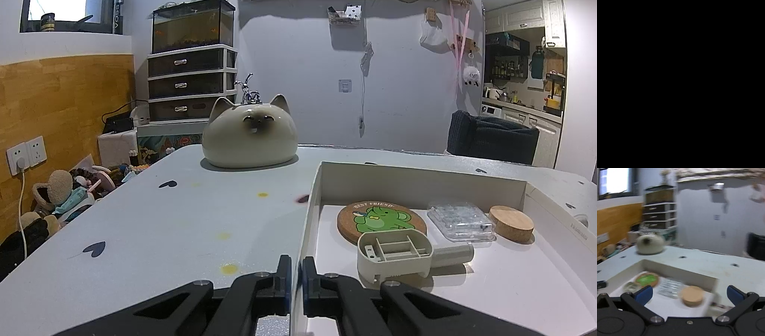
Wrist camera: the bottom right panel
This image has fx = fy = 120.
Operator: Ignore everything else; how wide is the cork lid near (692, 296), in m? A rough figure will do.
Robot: 0.07 m
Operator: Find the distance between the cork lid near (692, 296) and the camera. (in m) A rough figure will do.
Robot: 0.32 m
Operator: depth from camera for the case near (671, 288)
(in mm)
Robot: 352 mm
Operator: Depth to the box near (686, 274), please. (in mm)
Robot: 378 mm
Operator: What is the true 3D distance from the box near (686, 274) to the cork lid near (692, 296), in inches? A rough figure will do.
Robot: 3 in
